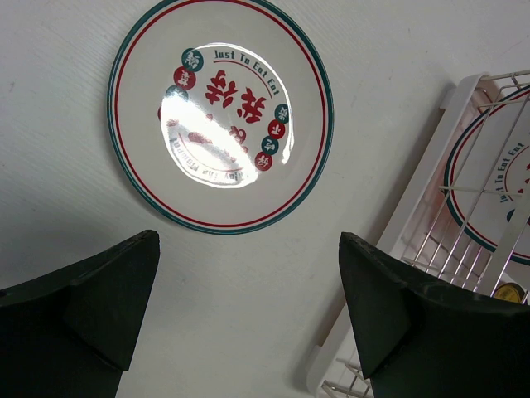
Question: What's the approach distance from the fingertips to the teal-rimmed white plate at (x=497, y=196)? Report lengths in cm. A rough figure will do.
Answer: 13 centimetres

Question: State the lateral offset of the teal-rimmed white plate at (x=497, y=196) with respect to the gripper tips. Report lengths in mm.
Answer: right 245 millimetres

